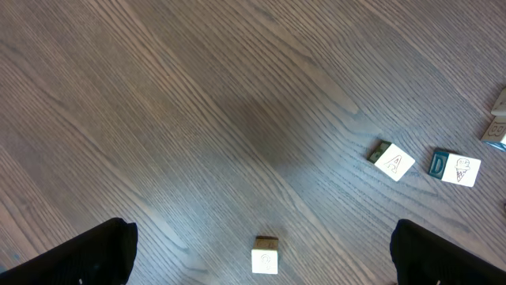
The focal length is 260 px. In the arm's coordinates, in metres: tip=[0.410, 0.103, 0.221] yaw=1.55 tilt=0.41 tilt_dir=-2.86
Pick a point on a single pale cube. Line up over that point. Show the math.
Single pale cube: at (265, 255)
Where the gripper would land: (276, 159)
Gap right in the picture ~ -0.010 m
Gap up in the picture ~ -0.111 m
Picture right, in the arm's axes = (cos(yaw), sin(yaw)) = (cos(1.55), sin(1.55)) = (0.021, 1.000)
Picture up, in the arm's axes = (-sin(yaw), cos(yaw)) = (-1.000, 0.021)
Move = gap right * picture right + gap up * picture up = -0.010 * (0.021, 1.000) + (-0.111) * (-1.000, 0.021) = (0.111, -0.012) m
Goal = tip + move = (0.410, 0.103) + (0.111, -0.012) = (0.521, 0.091) m
Length of the move = sqrt(0.111**2 + (-0.012)**2) = 0.112 m
Lined up before moving (within 0.02 m)? 0.112 >= 0.02, so no
